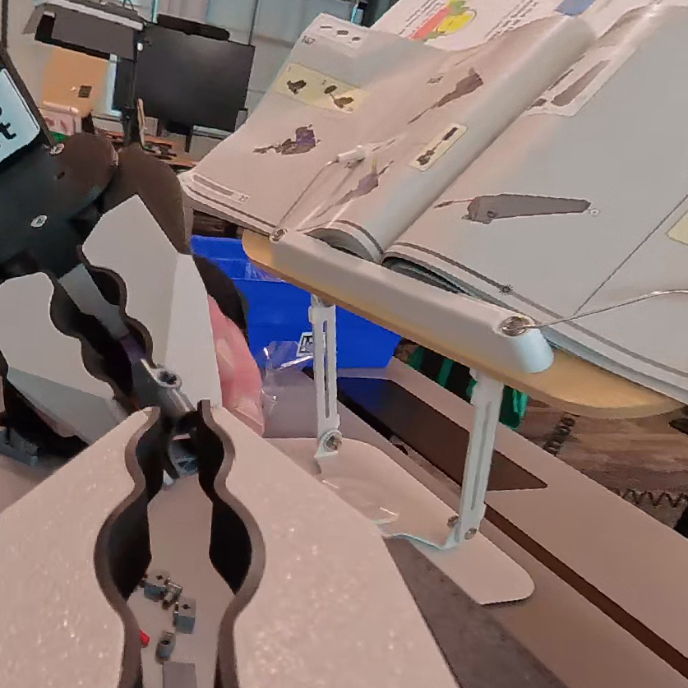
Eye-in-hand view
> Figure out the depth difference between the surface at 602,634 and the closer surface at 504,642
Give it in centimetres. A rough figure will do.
36 cm
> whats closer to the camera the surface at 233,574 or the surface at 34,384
the surface at 233,574
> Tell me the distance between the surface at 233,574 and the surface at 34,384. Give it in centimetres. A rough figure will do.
10 cm
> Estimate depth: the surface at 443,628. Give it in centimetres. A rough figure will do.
8 cm
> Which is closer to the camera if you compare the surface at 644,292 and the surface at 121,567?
the surface at 121,567
